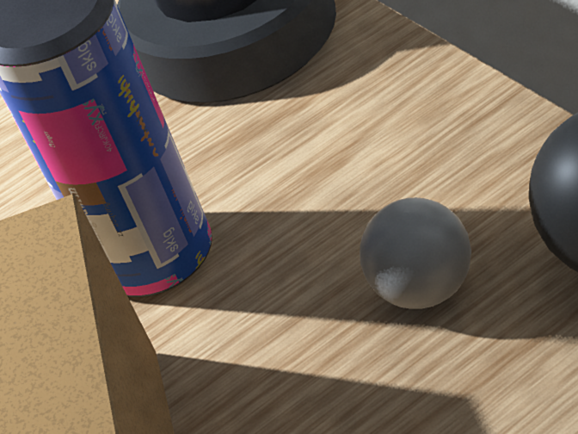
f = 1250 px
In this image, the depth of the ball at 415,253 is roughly 45.8 centimeters.
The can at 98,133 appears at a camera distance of 46.4 centimeters.
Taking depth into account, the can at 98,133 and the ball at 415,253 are 12.5 centimeters apart.
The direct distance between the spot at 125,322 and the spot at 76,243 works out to 4.2 centimeters.
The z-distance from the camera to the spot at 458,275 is 46.7 centimeters.
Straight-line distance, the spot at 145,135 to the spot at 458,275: 13.1 centimeters.
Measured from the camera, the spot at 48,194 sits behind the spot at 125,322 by 14.3 centimeters.
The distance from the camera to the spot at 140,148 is 47.9 centimeters.
